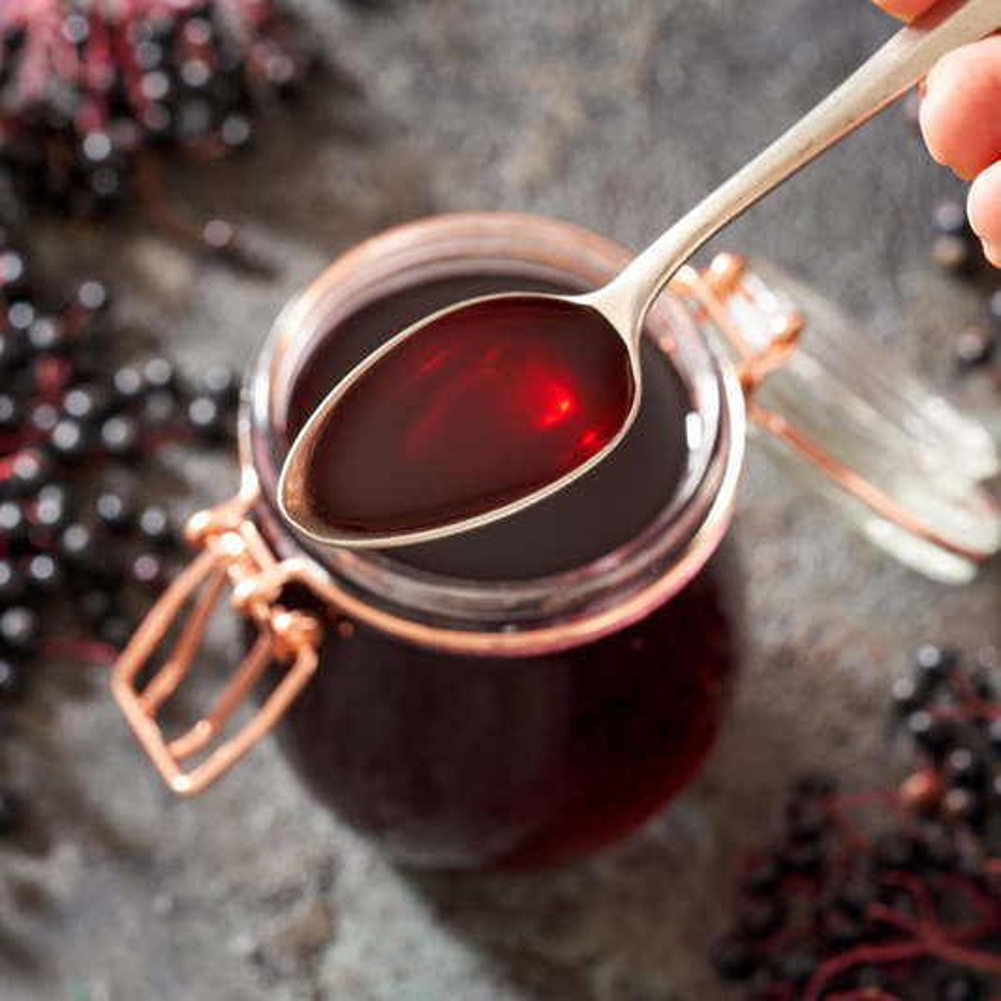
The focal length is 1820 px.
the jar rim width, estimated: 7.1 centimetres
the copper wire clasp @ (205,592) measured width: 2.6 centimetres
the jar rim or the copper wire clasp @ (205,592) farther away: The copper wire clasp
